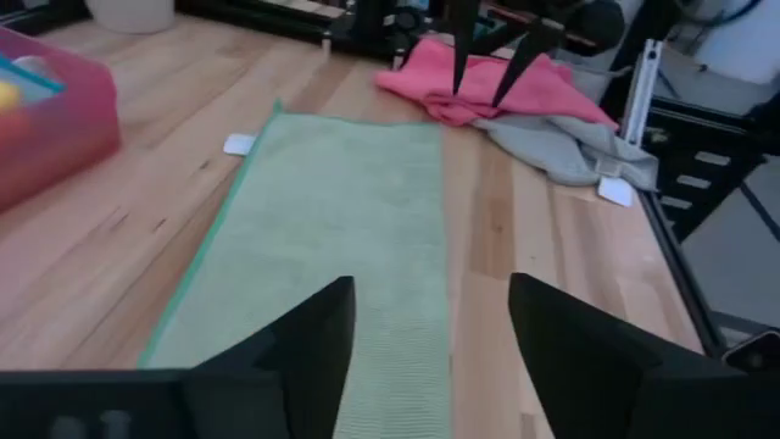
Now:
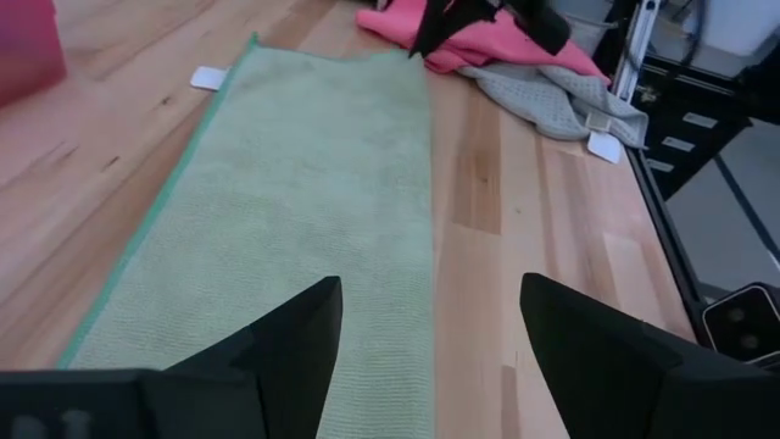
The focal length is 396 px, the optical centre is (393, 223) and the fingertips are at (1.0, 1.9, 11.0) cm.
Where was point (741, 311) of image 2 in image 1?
[760, 356]
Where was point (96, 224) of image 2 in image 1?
[145, 284]
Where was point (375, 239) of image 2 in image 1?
[393, 295]
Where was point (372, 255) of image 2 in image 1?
[390, 311]
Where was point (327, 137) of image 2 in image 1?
[346, 197]
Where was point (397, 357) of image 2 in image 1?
[417, 414]
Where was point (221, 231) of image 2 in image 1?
[251, 290]
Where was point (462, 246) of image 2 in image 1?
[478, 297]
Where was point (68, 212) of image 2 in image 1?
[122, 273]
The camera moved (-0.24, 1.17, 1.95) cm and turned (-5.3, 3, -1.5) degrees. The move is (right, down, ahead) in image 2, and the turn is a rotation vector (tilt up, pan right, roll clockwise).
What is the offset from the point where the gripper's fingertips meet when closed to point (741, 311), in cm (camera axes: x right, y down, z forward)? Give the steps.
Match in image 1: (760, 356)
Lens distortion: small
Corrected for the turn = (760, 356) rotated by (5.3, -3, 1.5) degrees = (712, 320)
Disparity in x = 712 - 741 = -29 px
Pixels from centre = 712 - 393 = 319 px
Depth = (focal length × move right - pixels from centre × move ahead) / disparity = (396 × (-0.24) - 319 × 1.95) / (-29) = (-95.04 - 622.05) / (-29) = -717.09 / (-29) = 24.7 cm
Right of the camera ≈ 22.0 cm
Down from the camera ≈ 5.6 cm
From the fingertips = (right, down, depth) - fingertips = (22.0, 5.6, 24.7) - (1.0, 1.9, 11.0) = (21.0, 3.7, 13.7) cm
If I closed now, would that point be between the fingertips? no
